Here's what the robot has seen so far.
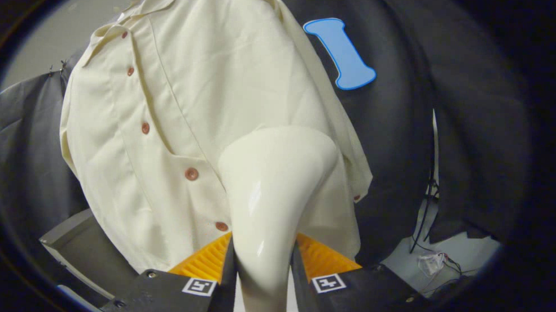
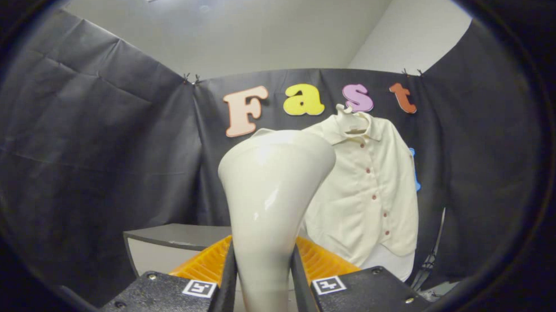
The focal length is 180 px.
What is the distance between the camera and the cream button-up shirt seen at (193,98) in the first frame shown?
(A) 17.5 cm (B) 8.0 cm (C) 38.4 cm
A

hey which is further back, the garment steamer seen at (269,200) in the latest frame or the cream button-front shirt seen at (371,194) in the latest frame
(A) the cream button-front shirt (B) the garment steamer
A

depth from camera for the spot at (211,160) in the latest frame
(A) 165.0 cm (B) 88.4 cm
B

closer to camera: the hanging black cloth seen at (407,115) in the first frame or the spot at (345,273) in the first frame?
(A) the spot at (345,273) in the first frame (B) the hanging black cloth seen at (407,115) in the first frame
A

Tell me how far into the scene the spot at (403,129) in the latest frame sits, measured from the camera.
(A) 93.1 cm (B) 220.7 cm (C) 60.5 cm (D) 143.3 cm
A

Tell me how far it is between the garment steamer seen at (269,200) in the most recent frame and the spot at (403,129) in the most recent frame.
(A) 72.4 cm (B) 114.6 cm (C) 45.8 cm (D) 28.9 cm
B

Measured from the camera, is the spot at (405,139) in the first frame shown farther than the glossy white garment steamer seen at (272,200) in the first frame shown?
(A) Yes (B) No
A

